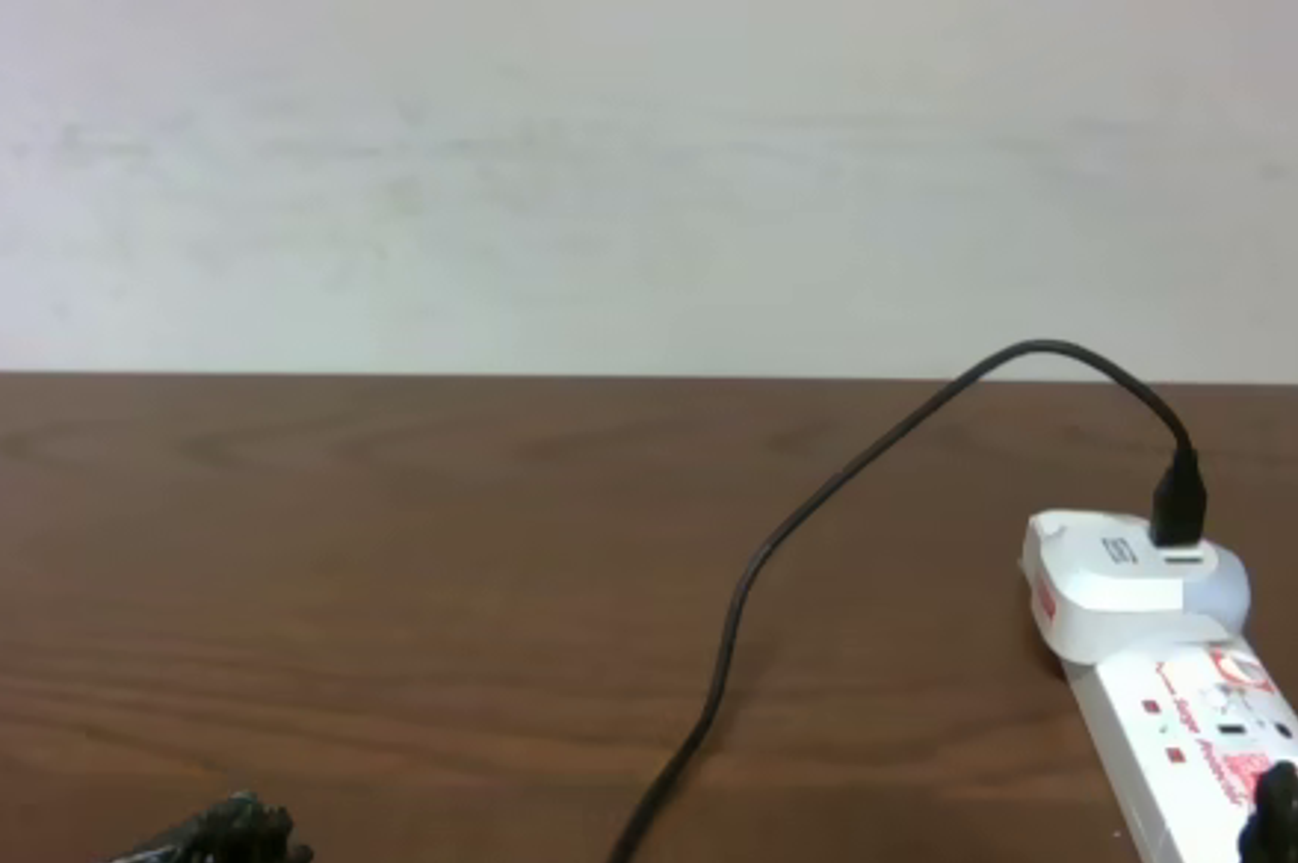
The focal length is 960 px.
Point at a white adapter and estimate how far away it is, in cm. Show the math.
Location: (1139, 604)
Opposite edges: (1104, 762), (1275, 687)
Size in pixels = √((1275 − 1104)² + (762 − 687)²) = 187 px
Physical size ≈ 6.0 cm
Distance from the camera = focal length × physical size / size in pixels = 960 × 6.0 / 187 = 30.8 cm
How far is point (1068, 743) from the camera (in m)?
0.334
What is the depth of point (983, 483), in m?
0.490
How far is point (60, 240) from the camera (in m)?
0.589
